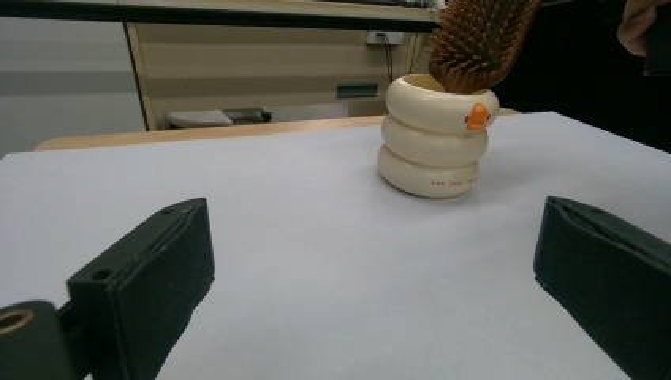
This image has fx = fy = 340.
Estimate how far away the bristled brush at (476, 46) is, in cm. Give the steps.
Real size ≈ 7.7 cm
Edge pixels: (432, 46), (521, 46)
Size in pixels = 521 − 432 = 89 px
Depth = focal length × real size / size in pixels = 340 × 7.7 / 89 = 29.4 cm
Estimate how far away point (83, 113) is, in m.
1.188
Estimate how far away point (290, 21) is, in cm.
105.8
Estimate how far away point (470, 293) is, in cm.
22.5
